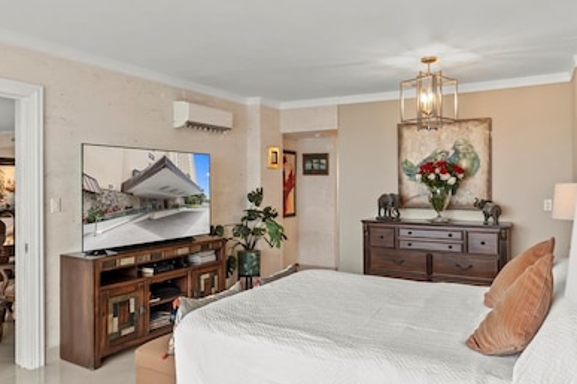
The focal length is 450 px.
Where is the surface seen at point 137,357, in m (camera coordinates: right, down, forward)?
(-0.88, 0.97, 2.65)

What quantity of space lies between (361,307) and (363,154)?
3.05m

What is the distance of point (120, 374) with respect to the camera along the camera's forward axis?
3301 mm

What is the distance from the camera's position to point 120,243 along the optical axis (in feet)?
12.6

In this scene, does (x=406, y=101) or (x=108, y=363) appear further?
(x=406, y=101)

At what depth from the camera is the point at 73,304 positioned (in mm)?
3490

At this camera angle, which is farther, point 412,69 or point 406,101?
point 406,101

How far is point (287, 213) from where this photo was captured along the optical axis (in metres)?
7.17

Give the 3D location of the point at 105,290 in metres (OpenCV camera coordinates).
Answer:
(-1.42, 0.76, 3.48)

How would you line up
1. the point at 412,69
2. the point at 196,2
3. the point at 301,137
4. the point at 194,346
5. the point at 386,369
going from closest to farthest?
the point at 386,369 → the point at 194,346 → the point at 196,2 → the point at 412,69 → the point at 301,137

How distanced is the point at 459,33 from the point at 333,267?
4.60 meters

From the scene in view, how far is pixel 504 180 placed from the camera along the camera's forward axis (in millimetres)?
4666

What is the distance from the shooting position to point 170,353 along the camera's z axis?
8.17ft

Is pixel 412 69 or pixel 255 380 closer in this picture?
pixel 255 380

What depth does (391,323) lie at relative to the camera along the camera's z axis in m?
2.29

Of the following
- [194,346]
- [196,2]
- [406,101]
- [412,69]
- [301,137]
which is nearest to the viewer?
[194,346]

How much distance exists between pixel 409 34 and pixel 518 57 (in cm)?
122

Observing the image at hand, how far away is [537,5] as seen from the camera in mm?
2713

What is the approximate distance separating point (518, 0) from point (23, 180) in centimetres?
360

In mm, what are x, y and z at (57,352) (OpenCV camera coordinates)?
(-1836, 1272, 3586)

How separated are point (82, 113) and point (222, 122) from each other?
5.26 ft

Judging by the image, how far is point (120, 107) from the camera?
4.06m

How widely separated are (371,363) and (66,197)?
9.49 feet
